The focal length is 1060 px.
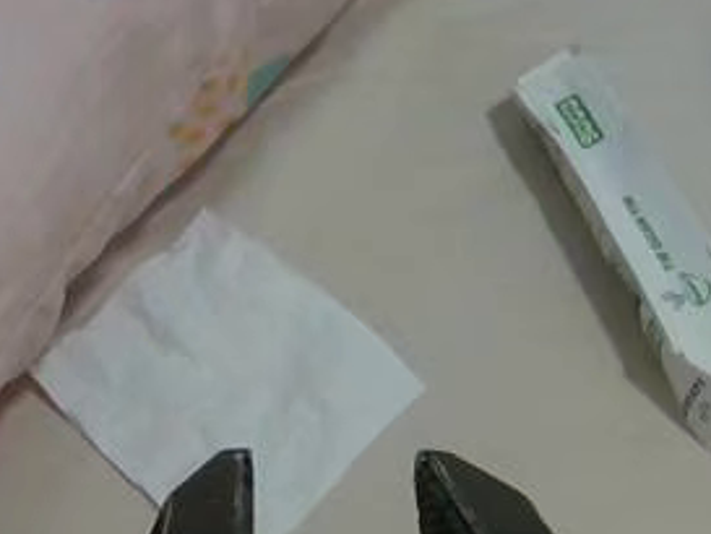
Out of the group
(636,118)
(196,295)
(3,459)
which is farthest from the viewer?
(636,118)

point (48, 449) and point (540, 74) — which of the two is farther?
point (540, 74)

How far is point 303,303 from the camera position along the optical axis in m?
0.39

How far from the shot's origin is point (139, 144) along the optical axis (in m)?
0.34

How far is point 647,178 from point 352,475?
15.8 cm

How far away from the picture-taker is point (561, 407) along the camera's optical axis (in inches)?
15.03

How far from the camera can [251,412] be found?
0.37 meters

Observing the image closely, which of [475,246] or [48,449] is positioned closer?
[48,449]

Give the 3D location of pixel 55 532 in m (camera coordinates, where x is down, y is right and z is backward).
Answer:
(0.087, -0.098, -0.334)

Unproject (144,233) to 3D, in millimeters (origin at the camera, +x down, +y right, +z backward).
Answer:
(-12, -78, -389)

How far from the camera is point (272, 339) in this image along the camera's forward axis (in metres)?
0.38

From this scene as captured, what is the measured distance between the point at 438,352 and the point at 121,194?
130mm

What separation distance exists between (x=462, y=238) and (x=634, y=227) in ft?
0.21

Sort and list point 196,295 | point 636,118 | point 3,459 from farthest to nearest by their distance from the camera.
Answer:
point 636,118 → point 196,295 → point 3,459

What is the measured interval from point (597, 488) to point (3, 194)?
0.716 feet

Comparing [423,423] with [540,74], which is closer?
[423,423]

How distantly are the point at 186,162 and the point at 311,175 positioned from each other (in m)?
0.07

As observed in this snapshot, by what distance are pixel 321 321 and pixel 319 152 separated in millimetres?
79

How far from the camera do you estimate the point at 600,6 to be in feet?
1.65

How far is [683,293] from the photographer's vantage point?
38.0 cm

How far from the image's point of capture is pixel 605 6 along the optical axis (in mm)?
502

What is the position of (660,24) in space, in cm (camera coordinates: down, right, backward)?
(-10.8, 13.6, -50.0)

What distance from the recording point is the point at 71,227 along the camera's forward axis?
31.7 cm
